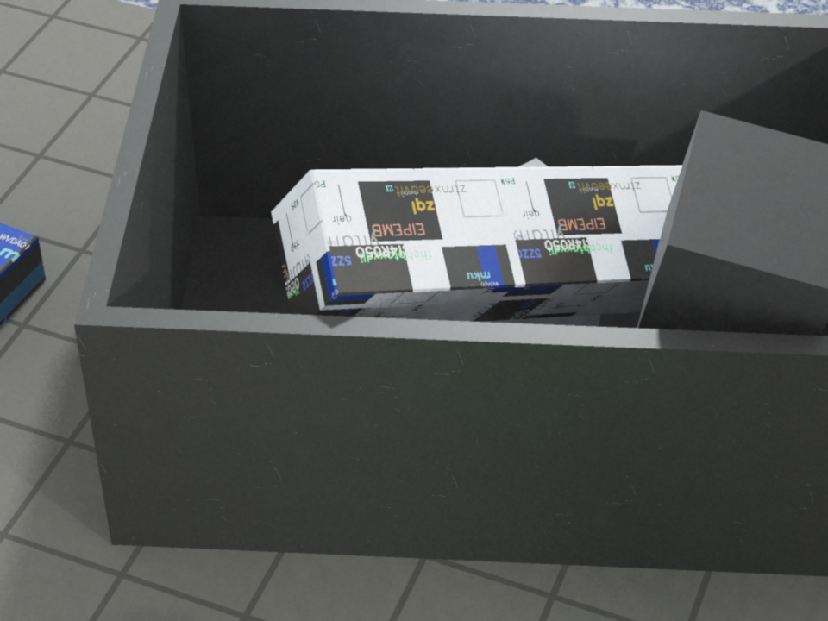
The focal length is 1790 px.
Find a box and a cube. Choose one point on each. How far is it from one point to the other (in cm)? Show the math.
Box: at (473, 241), depth ~ 64.2 cm
Cube: at (743, 235), depth ~ 60.9 cm
Gap across the image ~ 9.1 cm
Depth gap = 64.2 - 60.9 = 3.3 cm
Distance = sqrt(gap across the image**2 + depth gap**2) = sqrt(9.1**2 + 3.3**2) = 9.7 cm
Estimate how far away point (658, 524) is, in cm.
66.9
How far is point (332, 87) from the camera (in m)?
0.772
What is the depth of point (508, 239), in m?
0.649
